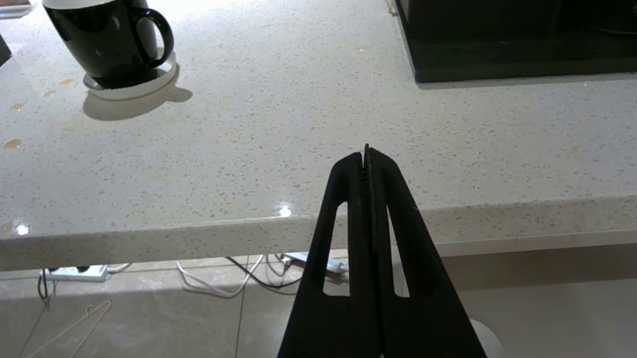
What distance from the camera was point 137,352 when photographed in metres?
1.142

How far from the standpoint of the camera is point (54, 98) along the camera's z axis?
416 mm

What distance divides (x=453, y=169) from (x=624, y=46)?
29.0 centimetres

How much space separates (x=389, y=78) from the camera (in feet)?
1.321

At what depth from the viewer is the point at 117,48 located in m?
0.409

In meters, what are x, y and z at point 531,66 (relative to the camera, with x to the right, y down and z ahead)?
(0.200, -0.105, 0.382)

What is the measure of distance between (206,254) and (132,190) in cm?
7.8

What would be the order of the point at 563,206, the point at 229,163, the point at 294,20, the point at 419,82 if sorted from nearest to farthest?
the point at 563,206 < the point at 229,163 < the point at 419,82 < the point at 294,20

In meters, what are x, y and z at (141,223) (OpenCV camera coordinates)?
(-0.123, 0.031, 0.295)

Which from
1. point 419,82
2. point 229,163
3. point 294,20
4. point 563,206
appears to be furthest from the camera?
point 294,20

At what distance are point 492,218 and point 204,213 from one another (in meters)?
0.204

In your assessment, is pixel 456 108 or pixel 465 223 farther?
pixel 456 108

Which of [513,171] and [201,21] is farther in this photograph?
[201,21]

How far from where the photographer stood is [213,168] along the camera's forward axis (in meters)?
0.330

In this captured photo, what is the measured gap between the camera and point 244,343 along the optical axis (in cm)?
113.9

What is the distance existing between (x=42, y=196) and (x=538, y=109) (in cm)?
41.1

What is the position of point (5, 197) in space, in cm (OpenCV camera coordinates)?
(-23.9, 1.4, 32.2)

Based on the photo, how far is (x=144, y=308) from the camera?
4.027 feet

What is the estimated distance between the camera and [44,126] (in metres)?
0.384

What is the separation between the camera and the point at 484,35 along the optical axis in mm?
467

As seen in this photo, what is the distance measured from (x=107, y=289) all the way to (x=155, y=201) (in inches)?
44.96

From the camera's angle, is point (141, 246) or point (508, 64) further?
point (508, 64)

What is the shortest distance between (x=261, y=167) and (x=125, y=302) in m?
1.118
